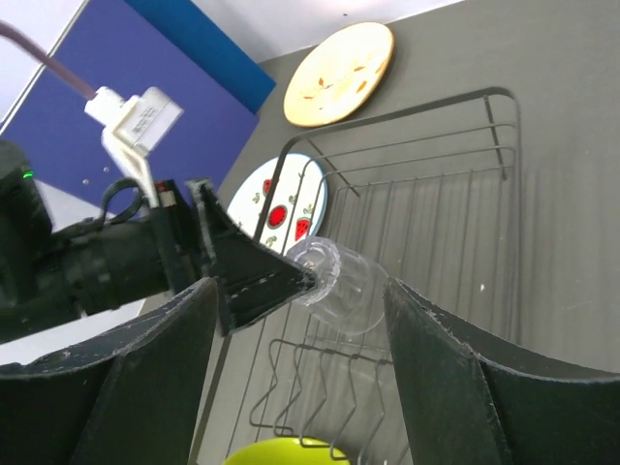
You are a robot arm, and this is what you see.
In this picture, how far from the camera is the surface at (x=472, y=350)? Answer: Close to 0.08 m.
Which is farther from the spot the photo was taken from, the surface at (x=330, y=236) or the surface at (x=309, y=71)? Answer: The surface at (x=309, y=71) sits farther back.
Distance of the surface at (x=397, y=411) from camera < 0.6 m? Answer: yes
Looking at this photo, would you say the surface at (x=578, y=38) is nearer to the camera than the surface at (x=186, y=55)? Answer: yes
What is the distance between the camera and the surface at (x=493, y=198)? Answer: Roughly 0.38 m.
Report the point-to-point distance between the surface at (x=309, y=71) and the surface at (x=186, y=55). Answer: Close to 0.21 m.
